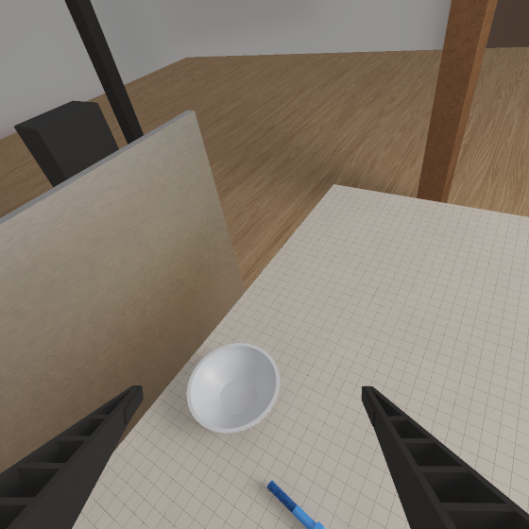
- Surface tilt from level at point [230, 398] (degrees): 0
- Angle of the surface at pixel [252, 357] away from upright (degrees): 39
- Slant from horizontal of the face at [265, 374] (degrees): 46
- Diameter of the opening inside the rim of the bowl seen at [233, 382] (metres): 0.090
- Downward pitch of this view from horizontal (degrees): 42
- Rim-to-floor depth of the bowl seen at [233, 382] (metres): 0.027
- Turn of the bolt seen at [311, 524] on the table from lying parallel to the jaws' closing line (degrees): 41
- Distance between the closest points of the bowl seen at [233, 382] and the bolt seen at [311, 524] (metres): 0.046
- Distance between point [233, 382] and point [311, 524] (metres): 0.151
